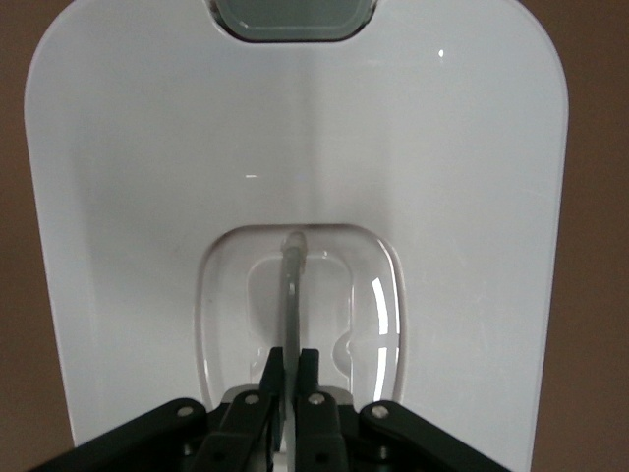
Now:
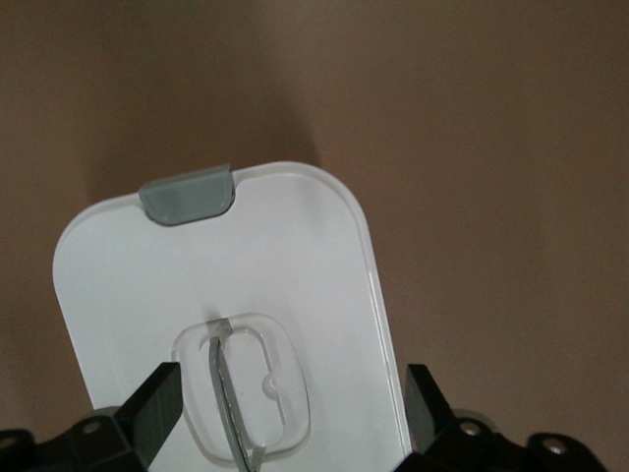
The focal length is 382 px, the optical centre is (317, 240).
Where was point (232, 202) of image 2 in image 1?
[367, 21]
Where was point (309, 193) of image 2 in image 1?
[495, 39]
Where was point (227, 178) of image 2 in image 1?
out of view
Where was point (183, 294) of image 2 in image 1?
[248, 169]
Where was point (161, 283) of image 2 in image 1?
[216, 143]
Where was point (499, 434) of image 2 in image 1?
on the gripper
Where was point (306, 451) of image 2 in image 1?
hidden
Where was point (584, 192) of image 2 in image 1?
out of view
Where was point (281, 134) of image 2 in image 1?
hidden
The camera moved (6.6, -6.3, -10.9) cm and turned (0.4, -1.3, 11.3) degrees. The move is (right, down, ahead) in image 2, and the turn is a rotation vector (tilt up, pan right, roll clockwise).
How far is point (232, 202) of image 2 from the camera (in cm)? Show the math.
In image 1: (367, 21)
Lens distortion: small
Without the rotation = (367, 21) rotated by (-0.4, 1.3, -11.3) degrees = (332, 18)
Disparity in y = 18 − 202 = -184 px
Pixels from centre = 18 − 240 = -222 px
Depth = (focal length × move down − pixels from centre × move ahead) ÷ disparity = (382 × (-6.3) − (-222) × (-10.9)) ÷ (-184) = (-2406.6 − 2419.8) ÷ (-184) = -4826.4 ÷ (-184) = 26.2 cm
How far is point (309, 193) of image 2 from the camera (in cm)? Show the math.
In image 1: (495, 39)
Lens distortion: small
Without the rotation = (495, 39) rotated by (-0.4, 1.3, -11.3) degrees = (462, 9)
Disparity in y = 9 − 193 = -184 px
Pixels from centre = 9 − 240 = -231 px
Depth = (focal length × move down − pixels from centre × move ahead) ÷ disparity = (382 × (-6.3) − (-231) × (-10.9)) ÷ (-184) = (-2406.6 − 2517.9) ÷ (-184) = -4924.5 ÷ (-184) = 26.8 cm
